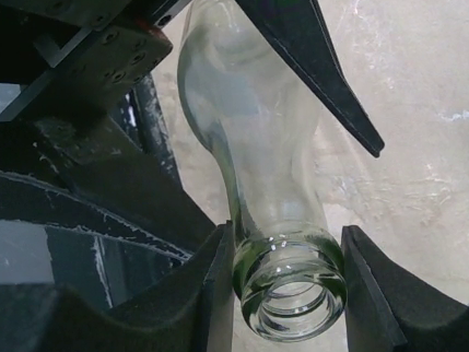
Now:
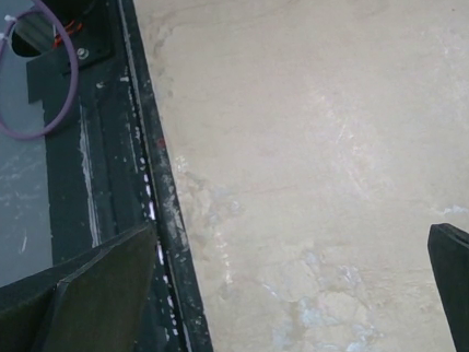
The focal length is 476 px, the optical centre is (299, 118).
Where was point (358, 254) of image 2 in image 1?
[354, 163]
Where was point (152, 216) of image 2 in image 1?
[133, 123]
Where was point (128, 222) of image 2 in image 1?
[108, 129]
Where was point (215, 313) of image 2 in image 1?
hidden
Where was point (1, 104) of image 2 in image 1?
out of view
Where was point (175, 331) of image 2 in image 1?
hidden
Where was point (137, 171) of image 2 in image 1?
hidden
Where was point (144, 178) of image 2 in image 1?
hidden
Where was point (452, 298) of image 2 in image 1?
on the gripper
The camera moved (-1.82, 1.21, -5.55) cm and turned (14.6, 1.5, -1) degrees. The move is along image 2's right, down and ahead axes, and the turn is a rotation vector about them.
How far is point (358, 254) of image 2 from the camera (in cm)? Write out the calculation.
In image 1: (354, 163)
Lens distortion: small
Corrected for the turn = (354, 163) rotated by (-14.6, -1.5, 1) degrees = (342, 292)
Disparity in y = 292 - 254 = 38 px
Pixels from centre = 292 - 118 = 174 px
Depth = (focal length * move down - pixels from centre * move ahead) / disparity = (476 * 1.21 - 174 * (-5.55)) / 38 = (575.96 - (-965.7)) / 38 = 1541.66 / 38 = 40.6 cm
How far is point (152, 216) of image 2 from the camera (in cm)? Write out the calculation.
In image 1: (133, 123)
Lens distortion: small
Corrected for the turn = (133, 123) rotated by (-14.6, -1.5, 1) degrees = (111, 245)
Disparity in x = 111 - 152 = -41 px
Pixels from centre = 111 - 299 = -188 px
Depth = (focal length * move right - pixels from centre * move ahead) / disparity = (476 * (-1.82) - (-188) * (-5.55)) / (-41) = (-866.32 - 1043.4) / (-41) = -1909.72 / (-41) = 46.6 cm
